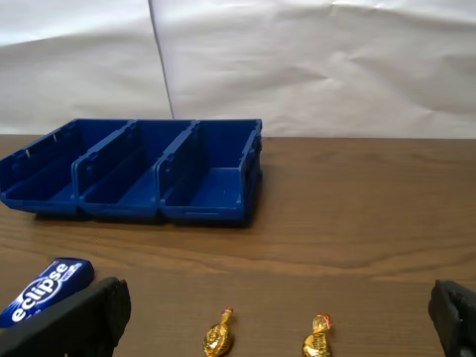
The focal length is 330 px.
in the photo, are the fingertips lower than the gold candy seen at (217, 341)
no
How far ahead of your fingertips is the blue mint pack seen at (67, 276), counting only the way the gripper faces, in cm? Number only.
14.3
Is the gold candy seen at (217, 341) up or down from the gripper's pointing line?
down
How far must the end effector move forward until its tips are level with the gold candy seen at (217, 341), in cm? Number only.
9.1
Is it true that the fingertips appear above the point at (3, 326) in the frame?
yes
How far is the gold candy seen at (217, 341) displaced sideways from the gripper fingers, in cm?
left 5.4
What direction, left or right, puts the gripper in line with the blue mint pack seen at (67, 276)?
left
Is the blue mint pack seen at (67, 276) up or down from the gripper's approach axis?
down
